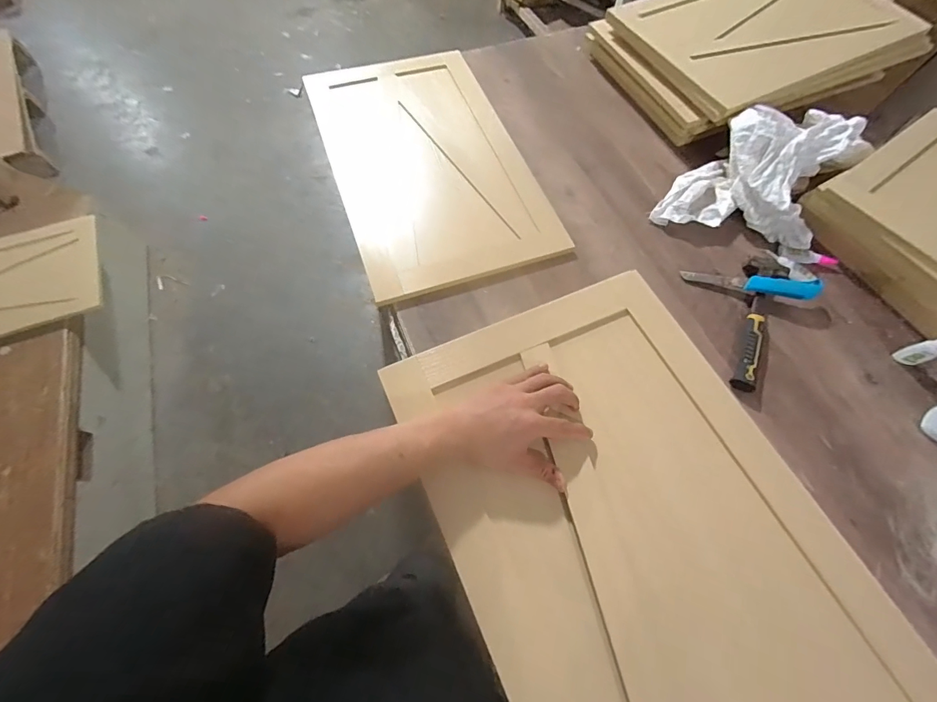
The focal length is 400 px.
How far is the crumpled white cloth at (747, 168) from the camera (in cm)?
78.1
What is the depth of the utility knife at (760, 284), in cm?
73.2
